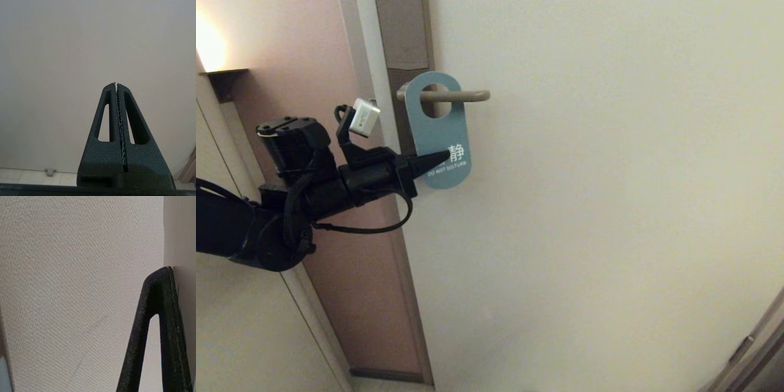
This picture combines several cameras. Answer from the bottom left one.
1. distance from camera to the surface at (106, 212)?
approximately 0.216 m
2. Distance from camera to the surface at (87, 327): does it exceed 0.11 m? Write 1 for yes and 0 for no.
1
3. What's the straight distance from the surface at (65, 360) over to the surface at (56, 206)?
approximately 0.092 m
4. What is the range offset of the surface at (42, 379) behind the surface at (56, 206)?
approximately 0.036 m
5. How far from the camera would you say the surface at (65, 360) is?
approximately 0.237 m
6. What distance separates the surface at (76, 291) from the surface at (106, 212)?
approximately 0.046 m
7. the camera and the surface at (100, 389) less than 0.2 m apart? Write 1 for yes and 0 for no.
0
8. Can you tell how far the surface at (76, 291) is from the camera?
approximately 0.224 m
